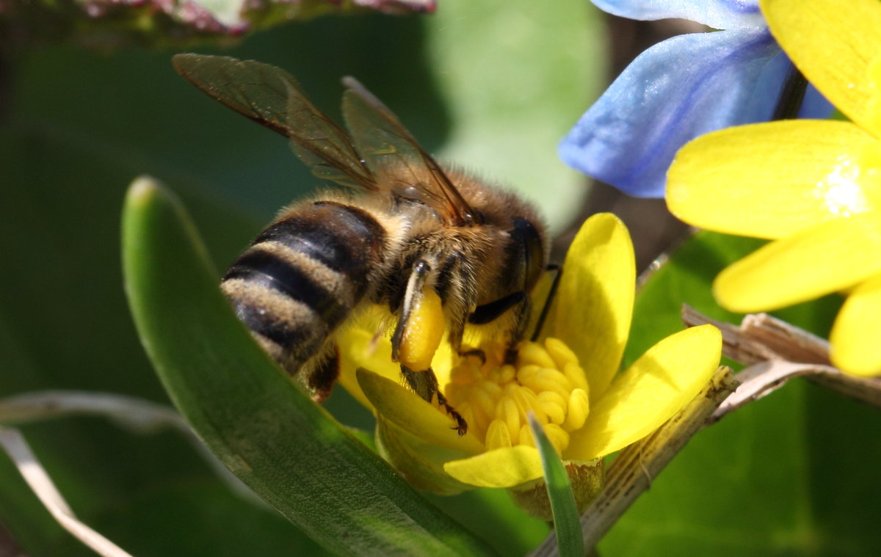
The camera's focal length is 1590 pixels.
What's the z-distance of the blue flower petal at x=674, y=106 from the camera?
6.0 centimeters
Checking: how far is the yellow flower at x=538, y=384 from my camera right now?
5.7 centimeters
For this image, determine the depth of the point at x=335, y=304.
5.6 centimeters
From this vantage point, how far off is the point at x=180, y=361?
4.8 centimeters
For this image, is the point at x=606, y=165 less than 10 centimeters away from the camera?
Yes
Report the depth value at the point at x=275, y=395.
5.0 centimeters
